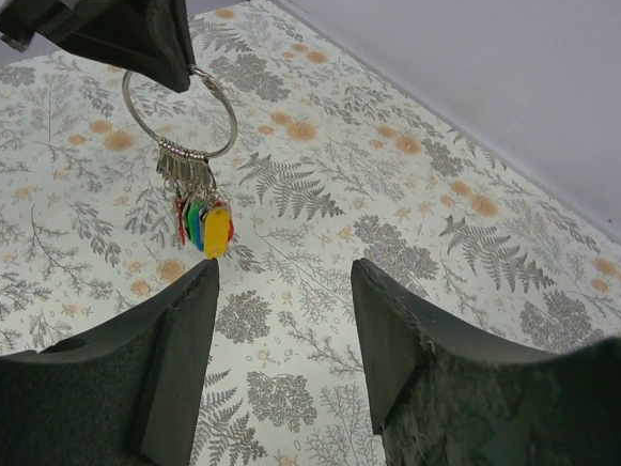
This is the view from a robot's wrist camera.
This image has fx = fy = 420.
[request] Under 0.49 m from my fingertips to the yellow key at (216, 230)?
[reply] Yes
